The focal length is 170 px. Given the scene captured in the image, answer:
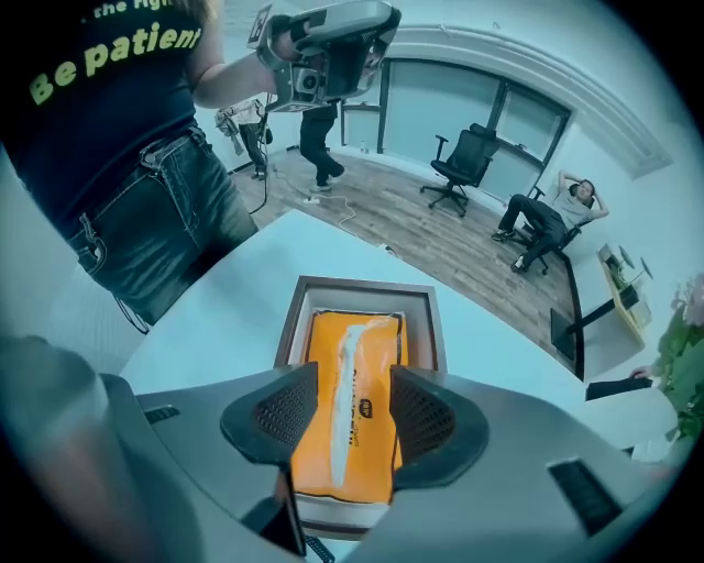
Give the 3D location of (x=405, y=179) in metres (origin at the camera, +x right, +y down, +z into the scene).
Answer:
(0.749, -1.451, 2.107)

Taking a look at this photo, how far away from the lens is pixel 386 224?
1562mm

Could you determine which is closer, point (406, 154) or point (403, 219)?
point (403, 219)

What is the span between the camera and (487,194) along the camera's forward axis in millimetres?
1997

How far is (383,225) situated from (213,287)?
1.503 meters

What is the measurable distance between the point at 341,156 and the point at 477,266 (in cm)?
269.6

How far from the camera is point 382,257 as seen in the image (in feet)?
1.108

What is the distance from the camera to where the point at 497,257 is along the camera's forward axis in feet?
4.664

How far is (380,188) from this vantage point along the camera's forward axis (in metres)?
1.926

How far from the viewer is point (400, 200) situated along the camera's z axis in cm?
180.6

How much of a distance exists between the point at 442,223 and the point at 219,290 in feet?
6.385

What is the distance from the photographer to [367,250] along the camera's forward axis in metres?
0.349

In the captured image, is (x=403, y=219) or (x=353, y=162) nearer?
(x=403, y=219)

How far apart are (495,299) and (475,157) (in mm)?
1533

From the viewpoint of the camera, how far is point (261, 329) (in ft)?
0.809

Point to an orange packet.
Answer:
(350, 353)

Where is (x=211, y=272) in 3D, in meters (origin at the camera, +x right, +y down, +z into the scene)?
(-0.311, -0.020, 0.303)

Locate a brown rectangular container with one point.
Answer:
(362, 286)

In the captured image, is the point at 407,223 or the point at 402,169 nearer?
the point at 407,223
